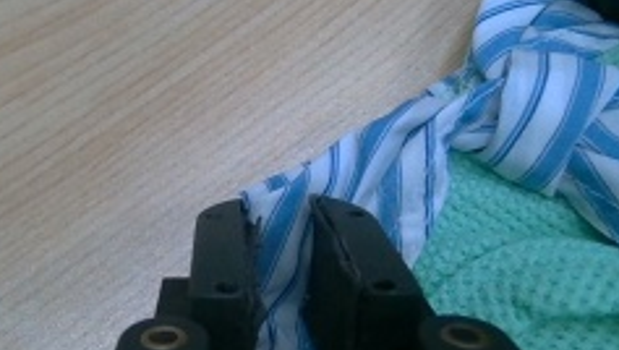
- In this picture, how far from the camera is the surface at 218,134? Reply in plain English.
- The range from the camera to the surface at 218,134 is 122 mm.
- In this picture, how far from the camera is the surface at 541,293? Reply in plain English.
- The range from the camera to the surface at 541,293 is 96 mm.
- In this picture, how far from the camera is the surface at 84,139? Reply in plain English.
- The range from the camera to the surface at 84,139 is 117 mm.
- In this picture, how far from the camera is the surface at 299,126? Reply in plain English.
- The range from the camera to the surface at 299,126 is 126 mm.
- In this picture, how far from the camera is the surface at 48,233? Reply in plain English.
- The range from the camera to the surface at 48,233 is 108 mm.
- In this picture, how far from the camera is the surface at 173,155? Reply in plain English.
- The range from the camera to the surface at 173,155 is 119 mm.
